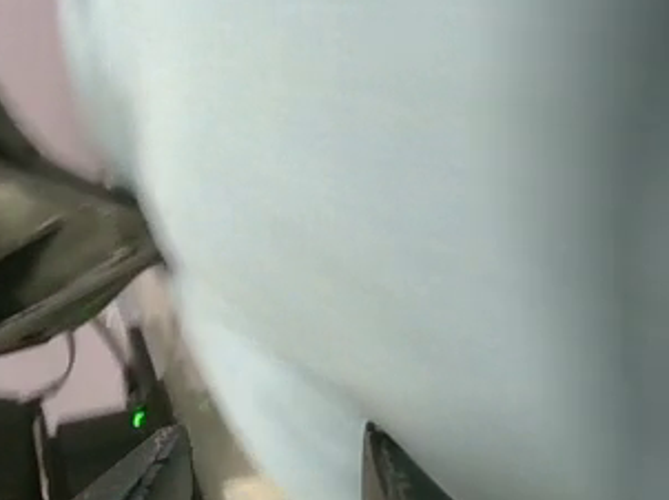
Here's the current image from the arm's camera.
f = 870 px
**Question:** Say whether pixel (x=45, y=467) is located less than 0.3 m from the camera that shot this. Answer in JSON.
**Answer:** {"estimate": false}

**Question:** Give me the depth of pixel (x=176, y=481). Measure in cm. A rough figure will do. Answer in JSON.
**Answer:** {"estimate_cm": 13}

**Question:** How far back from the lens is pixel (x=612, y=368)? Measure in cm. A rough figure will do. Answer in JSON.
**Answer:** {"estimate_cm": 10}

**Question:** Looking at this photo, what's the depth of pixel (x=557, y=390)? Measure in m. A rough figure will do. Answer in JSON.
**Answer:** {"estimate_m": 0.11}

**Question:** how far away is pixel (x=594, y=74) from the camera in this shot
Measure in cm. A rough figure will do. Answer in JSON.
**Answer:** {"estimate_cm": 9}

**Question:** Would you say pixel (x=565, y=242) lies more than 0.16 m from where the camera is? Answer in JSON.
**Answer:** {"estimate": false}

